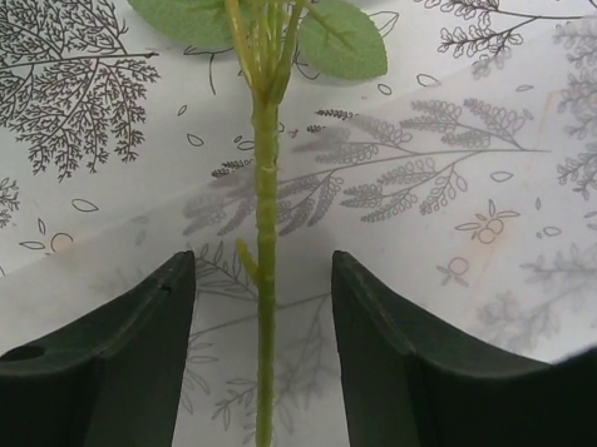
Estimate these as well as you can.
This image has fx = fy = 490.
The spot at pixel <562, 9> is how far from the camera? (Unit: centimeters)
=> 14.8cm
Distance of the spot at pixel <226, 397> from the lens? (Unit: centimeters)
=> 15.9cm
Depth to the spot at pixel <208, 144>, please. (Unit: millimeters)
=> 147mm
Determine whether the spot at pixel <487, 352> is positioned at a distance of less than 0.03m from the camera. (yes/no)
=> no
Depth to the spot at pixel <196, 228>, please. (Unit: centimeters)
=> 15.1cm
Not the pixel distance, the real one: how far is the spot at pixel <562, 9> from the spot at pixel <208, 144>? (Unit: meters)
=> 0.113m
